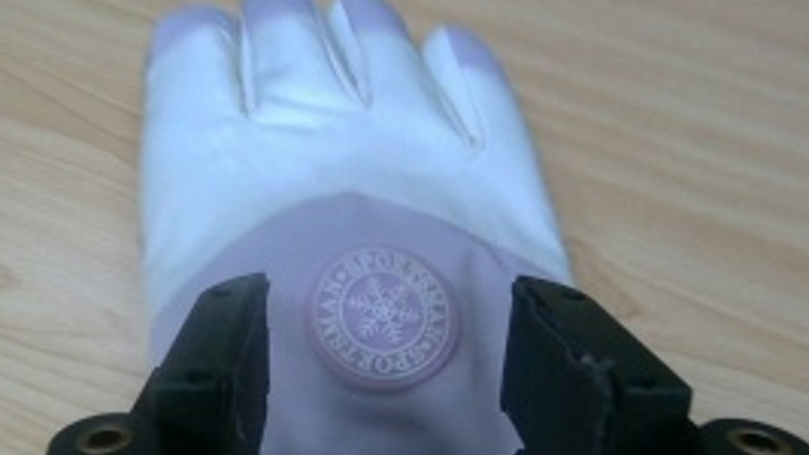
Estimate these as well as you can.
Q1. Can you see the paler glove? Format: JSON
A1. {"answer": true}

Q2. From this photo, how wide is the round snowflake badge? Answer in cm. Format: JSON
A2. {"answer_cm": 2.8}

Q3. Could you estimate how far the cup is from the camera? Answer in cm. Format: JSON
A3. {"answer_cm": null}

